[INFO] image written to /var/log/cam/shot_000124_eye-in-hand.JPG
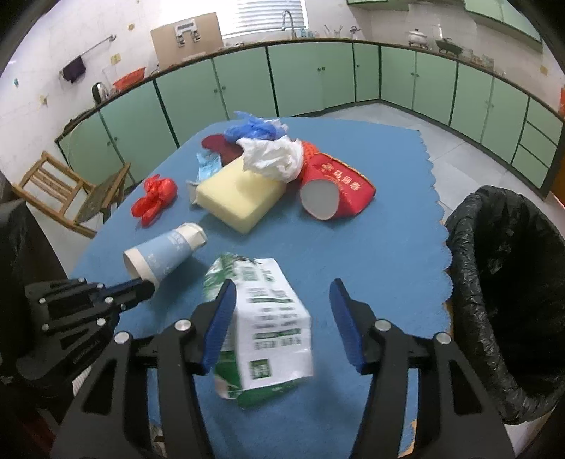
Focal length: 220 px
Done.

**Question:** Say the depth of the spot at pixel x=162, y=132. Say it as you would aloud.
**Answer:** one hundred twenty-eight centimetres

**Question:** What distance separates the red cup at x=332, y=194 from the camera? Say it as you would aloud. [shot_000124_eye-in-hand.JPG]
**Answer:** twenty-two centimetres

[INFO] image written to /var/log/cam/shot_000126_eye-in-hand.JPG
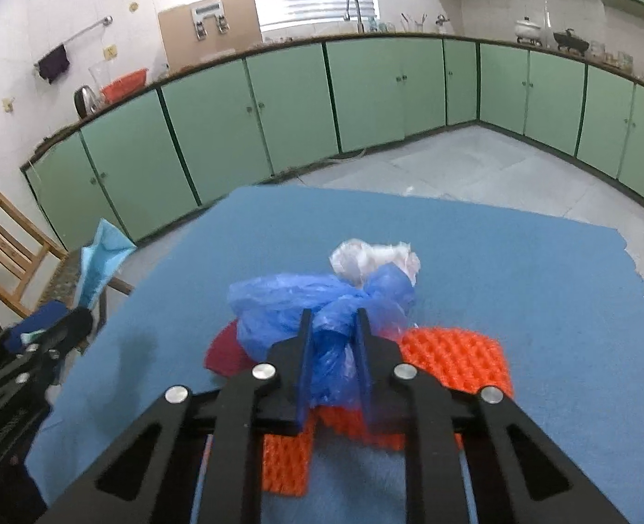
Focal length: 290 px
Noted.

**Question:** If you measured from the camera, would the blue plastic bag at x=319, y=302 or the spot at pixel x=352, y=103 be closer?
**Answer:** the blue plastic bag at x=319, y=302

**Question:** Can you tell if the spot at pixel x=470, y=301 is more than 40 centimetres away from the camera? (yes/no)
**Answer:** no

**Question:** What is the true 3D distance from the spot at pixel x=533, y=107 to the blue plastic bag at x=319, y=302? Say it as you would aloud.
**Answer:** two hundred twenty centimetres

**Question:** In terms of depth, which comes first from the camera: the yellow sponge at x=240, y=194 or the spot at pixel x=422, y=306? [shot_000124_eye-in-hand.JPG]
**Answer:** the spot at pixel x=422, y=306

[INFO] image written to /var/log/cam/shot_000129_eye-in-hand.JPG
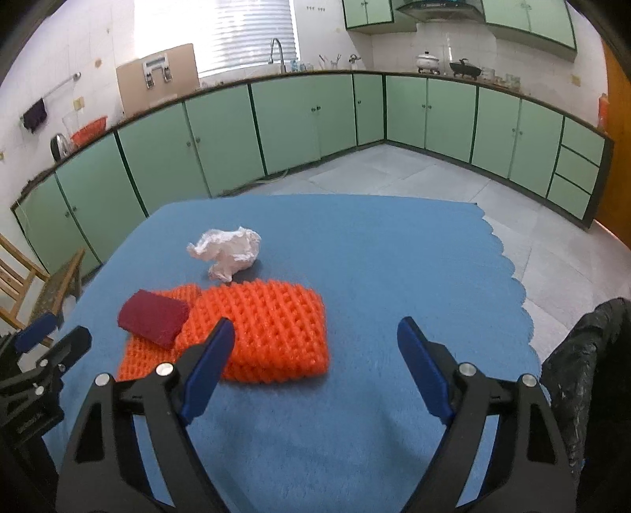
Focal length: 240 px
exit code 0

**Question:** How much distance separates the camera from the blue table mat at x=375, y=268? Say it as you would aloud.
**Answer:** twenty-two centimetres

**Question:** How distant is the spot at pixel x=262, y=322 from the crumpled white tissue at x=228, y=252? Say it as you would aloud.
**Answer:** eight centimetres

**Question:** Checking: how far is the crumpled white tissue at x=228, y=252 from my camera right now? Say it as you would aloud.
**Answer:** twenty centimetres

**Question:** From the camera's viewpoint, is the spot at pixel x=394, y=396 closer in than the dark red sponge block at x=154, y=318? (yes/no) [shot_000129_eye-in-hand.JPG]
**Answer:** yes

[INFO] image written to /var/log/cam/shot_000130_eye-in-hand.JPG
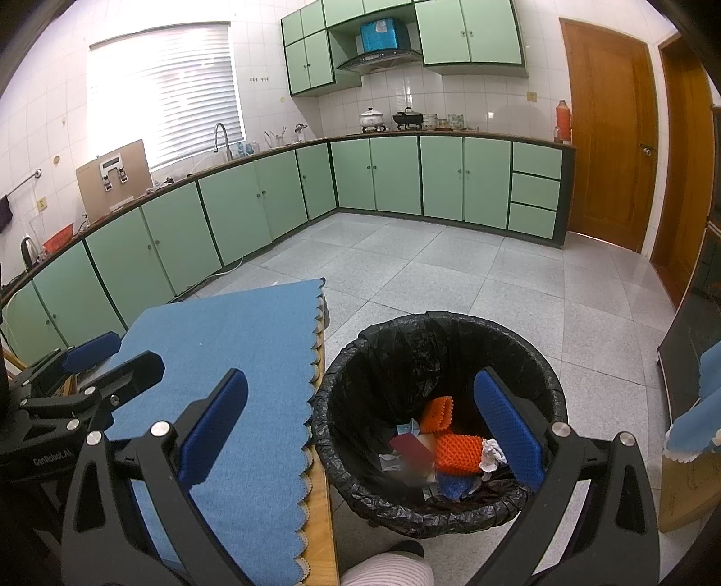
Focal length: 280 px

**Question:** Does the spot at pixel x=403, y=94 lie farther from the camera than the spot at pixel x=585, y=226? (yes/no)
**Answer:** yes

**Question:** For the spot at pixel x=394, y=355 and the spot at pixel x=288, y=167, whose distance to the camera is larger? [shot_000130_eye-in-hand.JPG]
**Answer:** the spot at pixel x=288, y=167

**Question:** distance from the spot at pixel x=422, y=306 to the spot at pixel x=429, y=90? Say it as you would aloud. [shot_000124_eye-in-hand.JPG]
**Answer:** two hundred twenty-four centimetres

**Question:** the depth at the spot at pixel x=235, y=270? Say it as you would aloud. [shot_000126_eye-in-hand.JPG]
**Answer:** twenty-eight centimetres

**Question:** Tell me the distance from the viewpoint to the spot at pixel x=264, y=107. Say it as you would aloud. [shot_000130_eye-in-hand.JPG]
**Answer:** two hundred twelve centimetres

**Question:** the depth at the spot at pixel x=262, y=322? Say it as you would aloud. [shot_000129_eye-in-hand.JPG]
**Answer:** fifteen centimetres

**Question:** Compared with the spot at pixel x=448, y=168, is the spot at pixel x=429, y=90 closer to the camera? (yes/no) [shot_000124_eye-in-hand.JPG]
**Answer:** no

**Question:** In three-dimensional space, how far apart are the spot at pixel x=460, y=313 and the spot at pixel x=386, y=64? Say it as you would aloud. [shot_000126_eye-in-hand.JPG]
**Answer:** one hundred sixty-six centimetres

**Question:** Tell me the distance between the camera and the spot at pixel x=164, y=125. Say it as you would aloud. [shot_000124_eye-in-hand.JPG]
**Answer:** one hundred twenty-five centimetres

